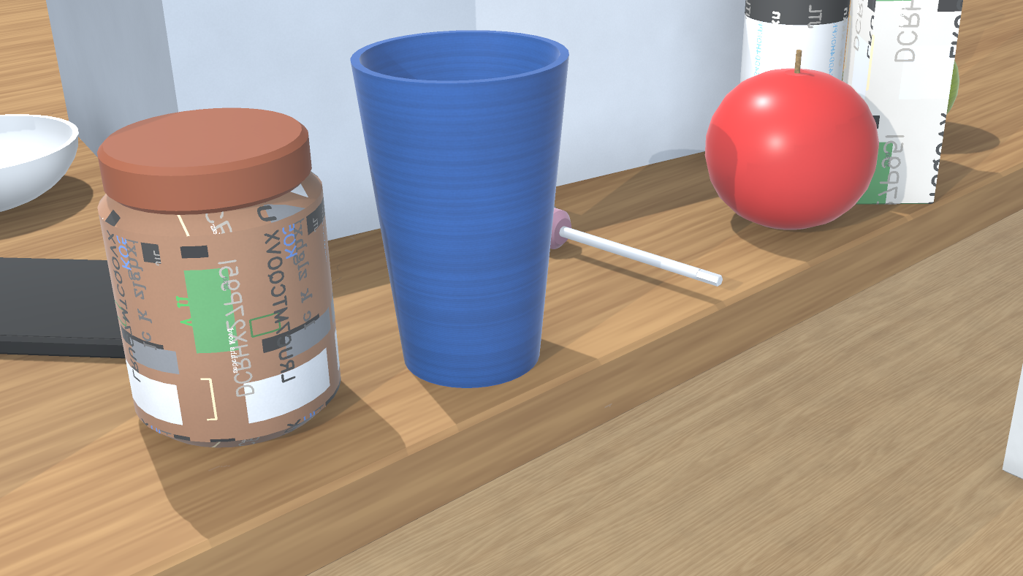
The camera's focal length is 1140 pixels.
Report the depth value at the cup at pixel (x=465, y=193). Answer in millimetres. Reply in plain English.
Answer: I'd say 371 mm.
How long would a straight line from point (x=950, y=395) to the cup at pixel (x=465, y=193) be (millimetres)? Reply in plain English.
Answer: Close to 1817 mm.
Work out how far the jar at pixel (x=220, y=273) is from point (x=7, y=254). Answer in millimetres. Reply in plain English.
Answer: I get 235 mm.
